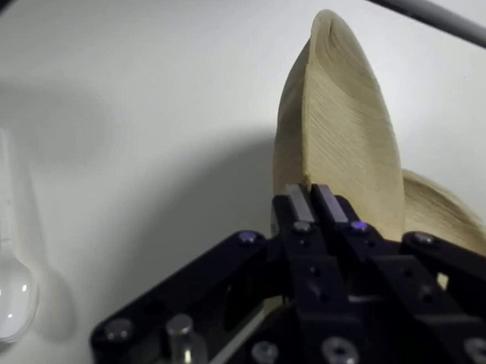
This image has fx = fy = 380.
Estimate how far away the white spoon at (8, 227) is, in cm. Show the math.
True span ~ 16.2 cm
Endpoints: (8, 136), (8, 342)
Span in pixels = 342 - 136 = 206 px
Distance from the camera = focal length * true span / span in pixels = 380 * 16.2 / 206 = 29.9 cm
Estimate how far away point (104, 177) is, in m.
0.330
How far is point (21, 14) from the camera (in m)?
0.355
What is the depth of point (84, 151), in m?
0.333
